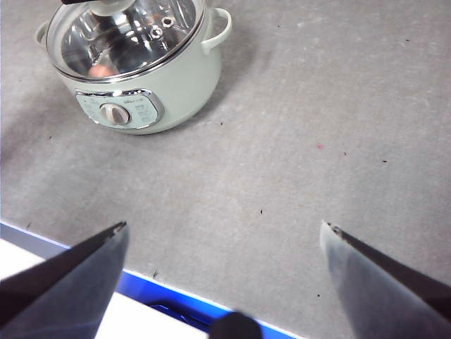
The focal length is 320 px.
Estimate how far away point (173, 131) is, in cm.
51.8
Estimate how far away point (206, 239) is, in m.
0.426
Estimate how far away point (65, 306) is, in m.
0.086
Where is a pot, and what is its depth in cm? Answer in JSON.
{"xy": [146, 94], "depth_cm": 42.1}
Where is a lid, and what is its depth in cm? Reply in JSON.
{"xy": [102, 39], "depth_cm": 50.8}
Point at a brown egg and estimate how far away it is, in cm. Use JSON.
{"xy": [99, 70], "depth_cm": 49.9}
